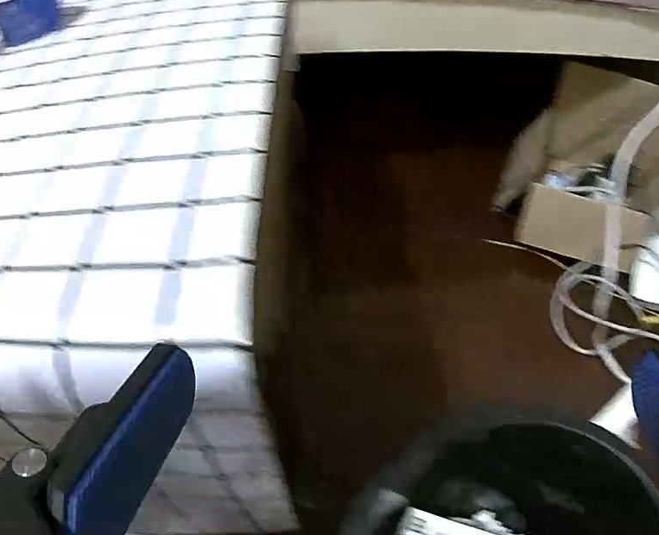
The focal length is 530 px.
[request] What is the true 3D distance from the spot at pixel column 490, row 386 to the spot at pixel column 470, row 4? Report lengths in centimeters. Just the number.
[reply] 52.2
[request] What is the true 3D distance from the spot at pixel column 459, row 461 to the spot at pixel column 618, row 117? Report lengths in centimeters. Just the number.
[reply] 72.9
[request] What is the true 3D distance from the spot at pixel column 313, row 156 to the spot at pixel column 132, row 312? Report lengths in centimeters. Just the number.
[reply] 80.4
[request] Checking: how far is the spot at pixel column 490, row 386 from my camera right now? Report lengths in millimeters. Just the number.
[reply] 644
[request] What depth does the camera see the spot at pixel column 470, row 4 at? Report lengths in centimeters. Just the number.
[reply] 65.7
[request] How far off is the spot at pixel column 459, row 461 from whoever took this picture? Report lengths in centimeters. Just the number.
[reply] 40.9
